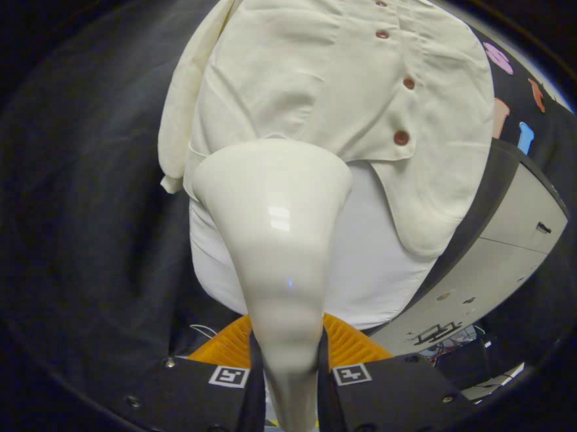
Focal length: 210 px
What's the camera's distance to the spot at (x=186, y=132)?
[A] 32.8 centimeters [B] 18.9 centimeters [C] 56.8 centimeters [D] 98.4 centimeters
[B] 18.9 centimeters
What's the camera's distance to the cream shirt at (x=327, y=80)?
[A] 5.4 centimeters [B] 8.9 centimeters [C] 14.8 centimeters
[C] 14.8 centimeters
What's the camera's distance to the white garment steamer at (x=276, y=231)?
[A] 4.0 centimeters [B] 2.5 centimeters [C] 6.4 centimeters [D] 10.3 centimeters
[D] 10.3 centimeters
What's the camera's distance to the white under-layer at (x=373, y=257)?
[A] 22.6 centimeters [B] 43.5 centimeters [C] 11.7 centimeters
[A] 22.6 centimeters
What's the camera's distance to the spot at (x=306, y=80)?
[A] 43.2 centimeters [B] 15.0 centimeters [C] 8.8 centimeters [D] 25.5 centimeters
[B] 15.0 centimeters
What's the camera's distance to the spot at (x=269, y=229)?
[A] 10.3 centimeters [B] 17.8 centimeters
[A] 10.3 centimeters
